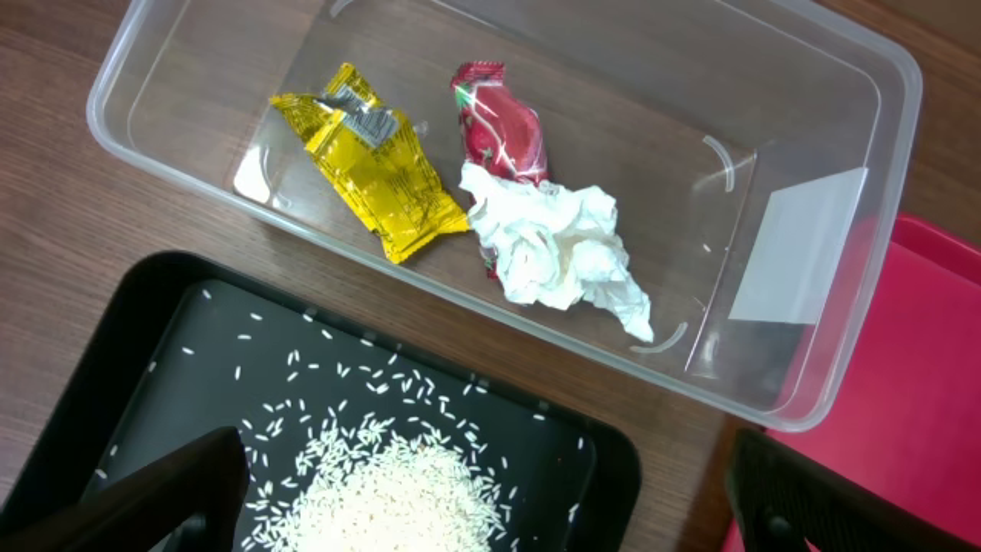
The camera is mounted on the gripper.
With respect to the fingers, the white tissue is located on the right.
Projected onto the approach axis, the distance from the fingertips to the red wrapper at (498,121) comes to 20 centimetres.
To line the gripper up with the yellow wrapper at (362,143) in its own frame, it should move 6 centimetres to the left and 3 centimetres up.
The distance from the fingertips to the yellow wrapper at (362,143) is 18 centimetres.
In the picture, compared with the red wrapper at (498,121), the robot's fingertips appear lower.
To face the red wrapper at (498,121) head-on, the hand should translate 0 centimetres to the right and 3 centimetres up.
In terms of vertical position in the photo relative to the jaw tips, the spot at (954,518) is further down.
